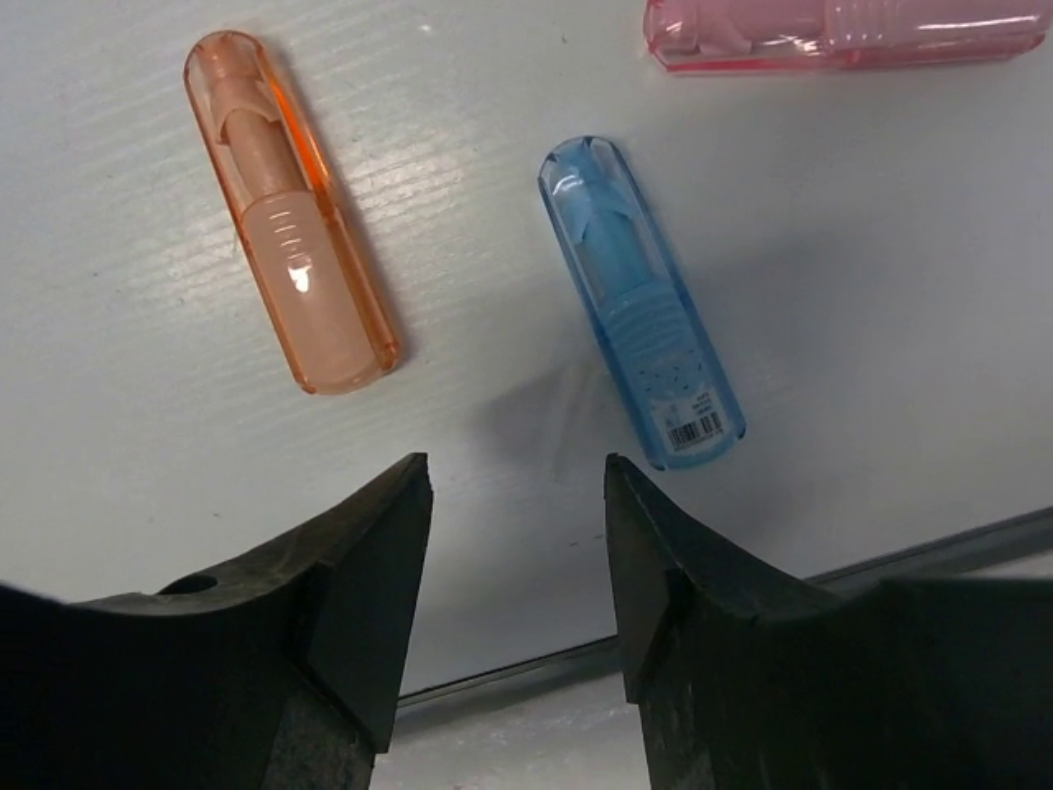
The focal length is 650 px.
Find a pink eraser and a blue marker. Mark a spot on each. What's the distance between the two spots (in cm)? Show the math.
Pink eraser: pixel (839, 30), depth ≈ 13.4 cm
Blue marker: pixel (642, 303), depth ≈ 15.0 cm
Gap in the image plane ≈ 6.8 cm
Depth gap = 15.0 - 13.4 = 1.6 cm
Straight-line distance = √(gap in the image plane² + depth gap²) = √(6.8² + 1.6²) = 7.0 cm
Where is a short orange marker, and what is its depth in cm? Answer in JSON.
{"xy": [293, 216], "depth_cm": 14.7}
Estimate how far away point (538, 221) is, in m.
0.157
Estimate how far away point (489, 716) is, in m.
0.198
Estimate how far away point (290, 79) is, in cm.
14.9
